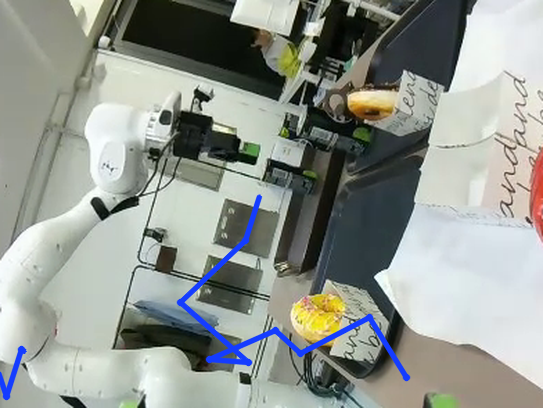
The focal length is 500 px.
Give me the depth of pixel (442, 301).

About 38.2 centimetres from the camera.

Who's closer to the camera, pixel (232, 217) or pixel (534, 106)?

Pixel (534, 106), by the look of it.

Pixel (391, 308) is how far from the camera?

53.3 centimetres or so.

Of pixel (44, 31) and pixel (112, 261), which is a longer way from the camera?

I'd go with pixel (112, 261).

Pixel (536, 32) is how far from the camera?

The depth is 35.7 centimetres.

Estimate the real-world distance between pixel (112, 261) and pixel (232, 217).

Roughly 119.1 centimetres.

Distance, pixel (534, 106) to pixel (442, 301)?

They're about 16.9 centimetres apart.

